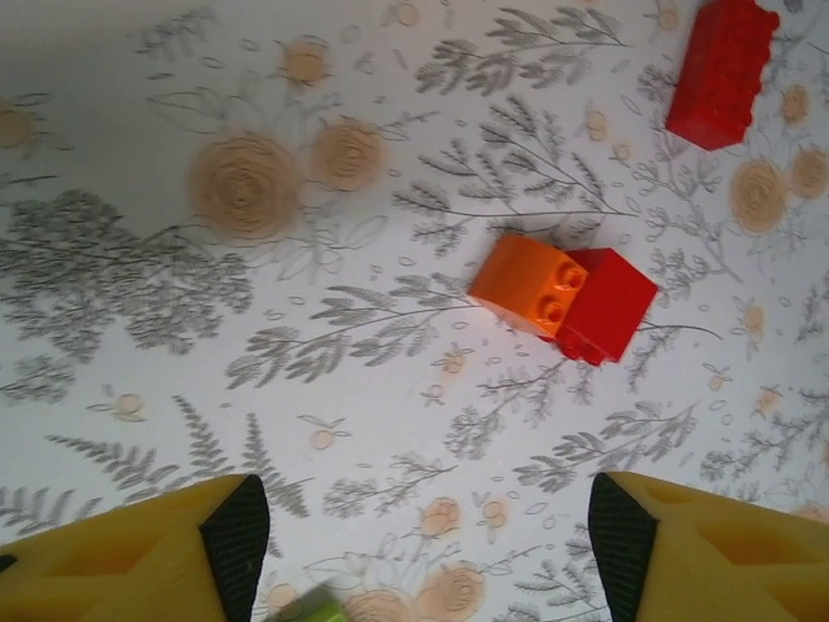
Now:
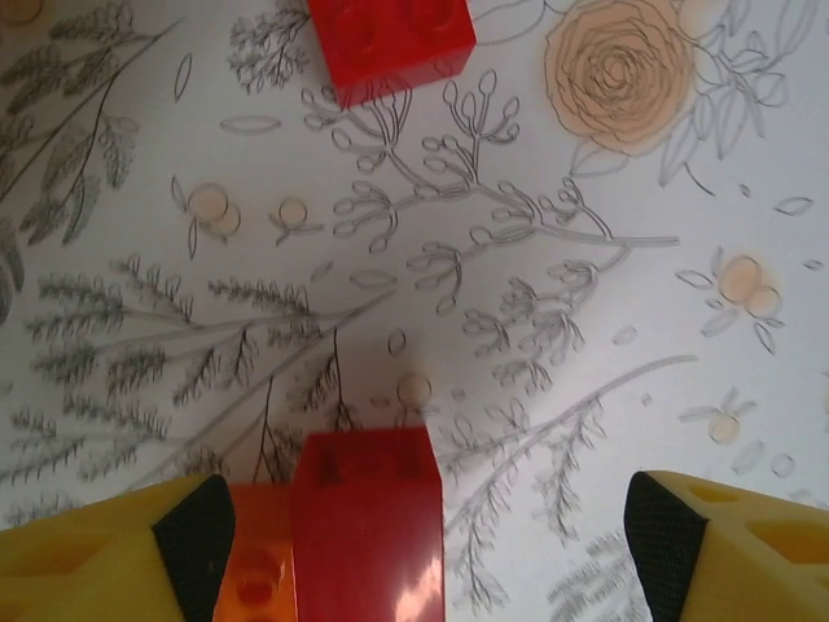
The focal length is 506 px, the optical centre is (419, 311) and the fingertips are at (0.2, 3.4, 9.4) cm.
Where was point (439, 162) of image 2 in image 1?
[683, 178]
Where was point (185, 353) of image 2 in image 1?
[544, 174]
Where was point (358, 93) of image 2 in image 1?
[674, 127]
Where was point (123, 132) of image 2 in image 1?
[586, 67]
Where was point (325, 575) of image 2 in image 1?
[602, 295]
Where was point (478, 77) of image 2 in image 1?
[713, 158]
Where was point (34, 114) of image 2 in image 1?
[560, 30]
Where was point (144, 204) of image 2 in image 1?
[573, 99]
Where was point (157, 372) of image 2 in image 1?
[527, 171]
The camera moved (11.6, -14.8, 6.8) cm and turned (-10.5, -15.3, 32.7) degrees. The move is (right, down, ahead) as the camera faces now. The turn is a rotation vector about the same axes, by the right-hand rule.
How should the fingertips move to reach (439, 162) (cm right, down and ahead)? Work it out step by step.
Match in image 1: (683, 178)
Lens distortion: small
Corrected for the turn = (683, 178) rotated by (10.5, 15.3, -32.7) degrees = (731, -167)
Shift in y = -167 − 162 = -329 px
Pixels from centre = -167 − 311 = -478 px
Depth = (focal length × move down − pixels from centre × move ahead) / shift = (506 × (-14.8) − (-478) × 6.8) / (-329) = (-7488.8 − (-3250.4)) / (-329) = -4238.4 / (-329) = 12.9 cm
Right of the camera = (x − centre x) × depth / focal length = (439 − 419) × 12.9 / 506 = 0.5 cm
Down from the camera = (y − centre y) × depth / focal length = (162 − 311) × 12.9 / 506 = -3.8 cm
Offset = (right, down, depth) − fingertips = (0.5, -3.8, 12.9) − (0.2, 3.4, 9.4) = (0.3, -7.2, 3.5) cm
Between the fingers? no
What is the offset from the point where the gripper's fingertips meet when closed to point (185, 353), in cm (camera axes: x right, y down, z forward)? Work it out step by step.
Match in image 1: (544, 174)
Lens distortion: small
Corrected for the turn = (544, 174) rotated by (10.5, 15.3, -32.7) degrees = (566, -42)
Shift in y = -42 − 353 = -395 px
Pixels from centre = -42 − 311 = -353 px
Depth = (focal length × move down − pixels from centre × move ahead) / shift = (506 × (-14.8) − (-353) × 6.8) / (-395) = (-7488.8 − (-2400.4)) / (-395) = -5088.4 / (-395) = 12.9 cm
Right of the camera = (x − centre x) × depth / focal length = (185 − 419) × 12.9 / 506 = -6.0 cm
Down from the camera = (y − centre y) × depth / focal length = (353 − 311) × 12.9 / 506 = 1.1 cm
Offset = (right, down, depth) − fingertips = (-6.0, 1.1, 12.9) − (0.2, 3.4, 9.4) = (-6.2, -2.3, 3.5) cm
Between the fingers? no
